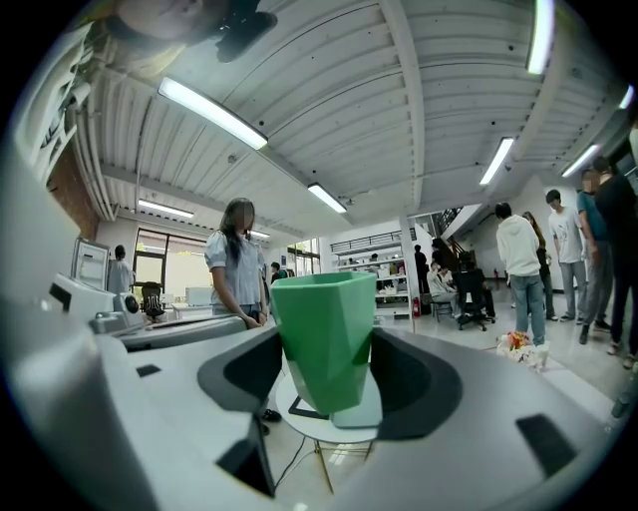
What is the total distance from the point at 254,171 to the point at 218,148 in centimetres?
69.9

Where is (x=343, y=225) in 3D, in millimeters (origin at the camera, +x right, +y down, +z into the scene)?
(733, -931, 4756)

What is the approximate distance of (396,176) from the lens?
254.9 cm

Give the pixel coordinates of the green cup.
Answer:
(323, 303)

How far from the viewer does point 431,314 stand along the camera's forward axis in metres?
3.08

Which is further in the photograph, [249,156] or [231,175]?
[231,175]

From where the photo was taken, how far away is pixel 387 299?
3.83m

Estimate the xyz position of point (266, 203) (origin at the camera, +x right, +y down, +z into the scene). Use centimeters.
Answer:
(-124.9, -117.9, 328.0)

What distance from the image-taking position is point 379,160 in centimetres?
216.0

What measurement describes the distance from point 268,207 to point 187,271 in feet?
11.32

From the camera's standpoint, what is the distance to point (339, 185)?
9.285 feet

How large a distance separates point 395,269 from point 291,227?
337.9 cm

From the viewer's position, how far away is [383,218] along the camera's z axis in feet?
13.45

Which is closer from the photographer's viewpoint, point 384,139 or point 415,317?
point 384,139

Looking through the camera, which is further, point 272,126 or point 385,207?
point 385,207

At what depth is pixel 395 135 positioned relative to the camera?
165.2 centimetres

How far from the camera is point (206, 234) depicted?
4.21 metres

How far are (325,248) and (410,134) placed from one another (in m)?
4.00
